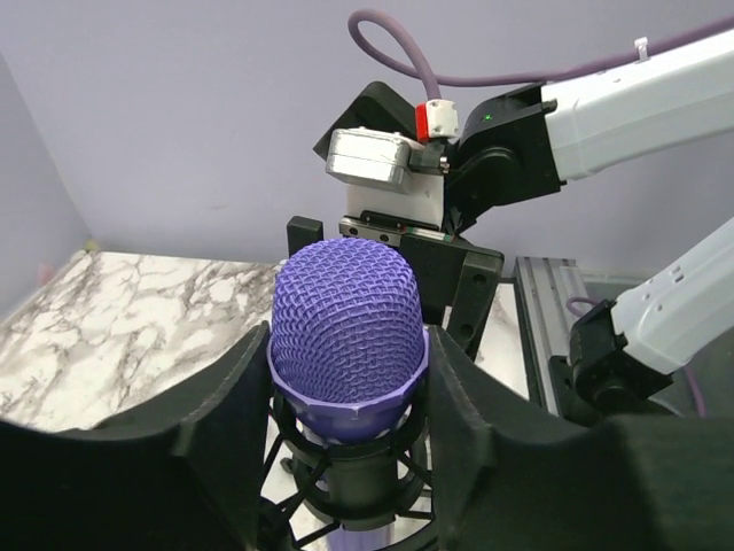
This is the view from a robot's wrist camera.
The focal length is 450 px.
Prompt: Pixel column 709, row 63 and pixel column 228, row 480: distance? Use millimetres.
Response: 308 mm

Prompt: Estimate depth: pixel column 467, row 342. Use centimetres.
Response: 26.3 cm

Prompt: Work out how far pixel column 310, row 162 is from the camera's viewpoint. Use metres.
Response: 0.662 m

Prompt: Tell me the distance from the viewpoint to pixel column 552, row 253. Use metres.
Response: 0.710 m

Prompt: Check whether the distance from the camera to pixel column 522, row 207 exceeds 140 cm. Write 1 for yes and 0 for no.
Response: 0

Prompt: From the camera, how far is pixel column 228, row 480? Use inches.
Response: 3.5 in

